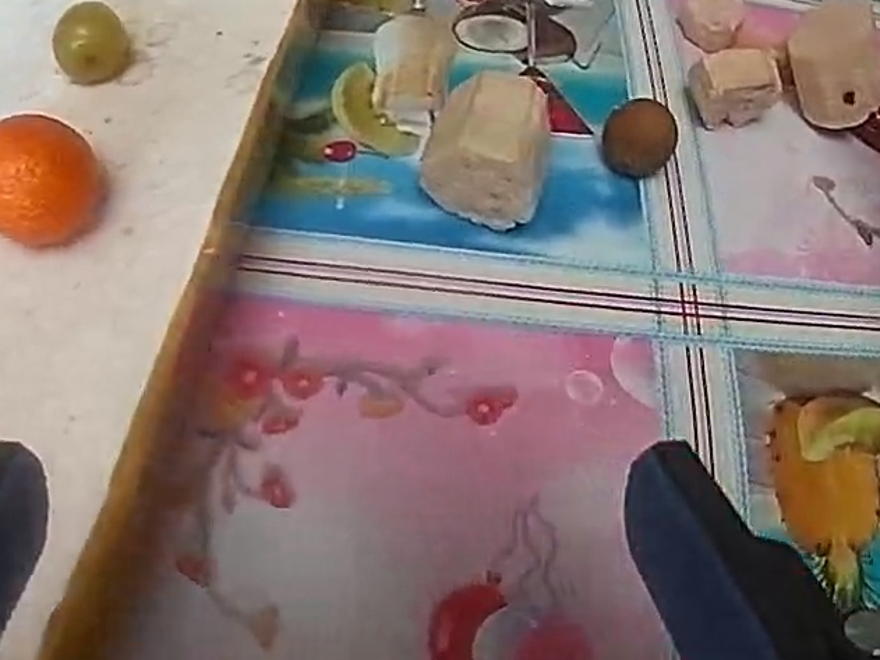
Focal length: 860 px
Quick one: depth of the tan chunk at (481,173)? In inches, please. about 8.4 in
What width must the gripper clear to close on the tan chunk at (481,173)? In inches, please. about 1.2 in
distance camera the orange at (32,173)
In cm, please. about 20.2 cm
